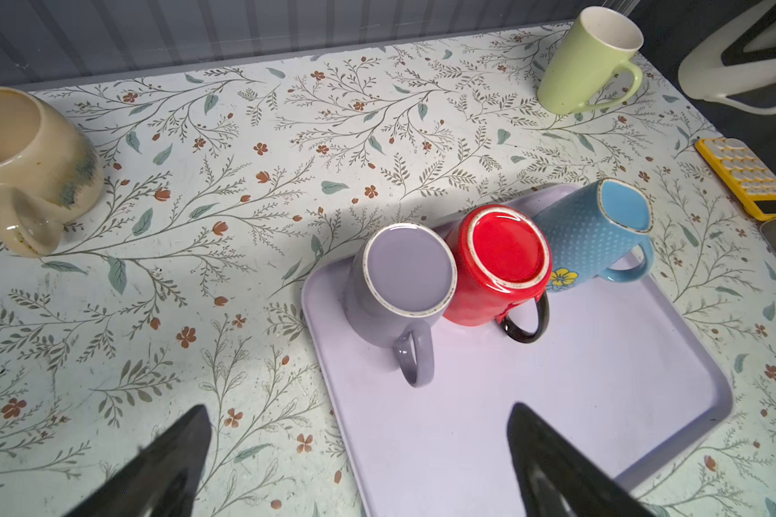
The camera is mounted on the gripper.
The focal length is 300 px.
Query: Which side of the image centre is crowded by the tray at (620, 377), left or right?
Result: right
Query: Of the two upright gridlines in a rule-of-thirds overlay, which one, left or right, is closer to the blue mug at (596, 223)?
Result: right
